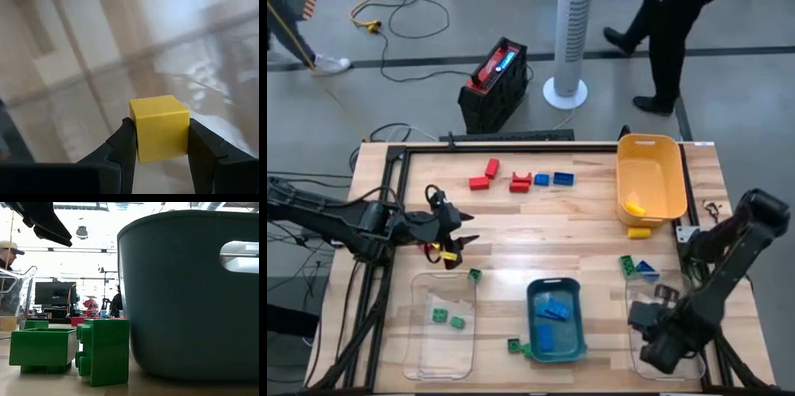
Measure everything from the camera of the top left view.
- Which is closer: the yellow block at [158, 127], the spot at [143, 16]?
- Should be the yellow block at [158, 127].
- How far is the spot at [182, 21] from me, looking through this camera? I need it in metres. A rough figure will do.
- Approximately 0.17 metres.
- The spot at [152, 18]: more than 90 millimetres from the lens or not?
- yes
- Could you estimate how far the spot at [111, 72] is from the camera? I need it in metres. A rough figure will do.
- 0.18 metres, roughly.
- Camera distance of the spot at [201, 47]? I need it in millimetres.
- I'd say 173 millimetres.
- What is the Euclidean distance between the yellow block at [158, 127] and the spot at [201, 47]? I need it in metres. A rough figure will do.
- Around 0.12 metres, point to point.
